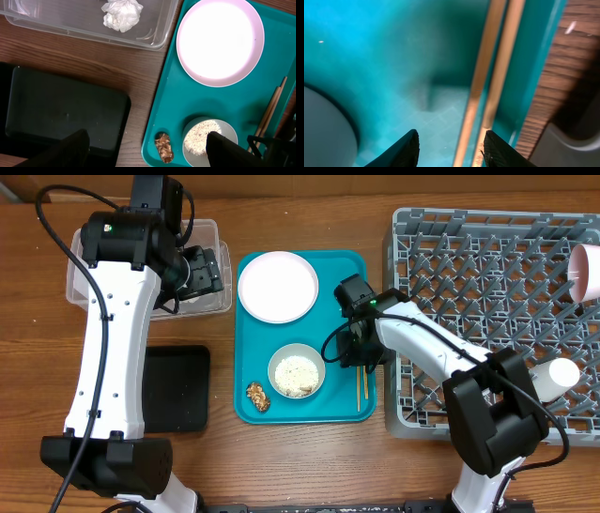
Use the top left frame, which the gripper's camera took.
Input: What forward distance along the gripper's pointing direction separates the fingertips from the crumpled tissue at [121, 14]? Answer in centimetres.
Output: 23.2 cm from the fingertips.
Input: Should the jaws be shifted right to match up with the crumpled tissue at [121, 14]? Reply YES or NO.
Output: NO
